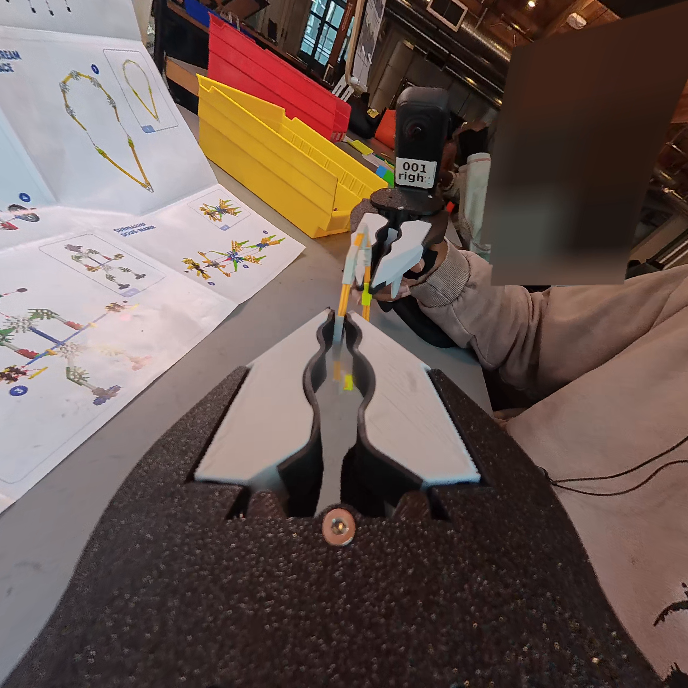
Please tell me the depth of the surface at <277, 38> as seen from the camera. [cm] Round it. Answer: The surface at <277, 38> sits about 422 centimeters away.
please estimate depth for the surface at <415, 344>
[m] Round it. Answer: I'd estimate 0.40 meters.
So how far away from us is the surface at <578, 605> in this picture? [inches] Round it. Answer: The depth is 2 inches.
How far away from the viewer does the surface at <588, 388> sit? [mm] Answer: I'd estimate 287 millimeters.
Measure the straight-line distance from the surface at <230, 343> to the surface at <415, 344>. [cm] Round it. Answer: roughly 25 centimeters
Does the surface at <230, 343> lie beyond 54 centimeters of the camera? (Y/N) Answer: N
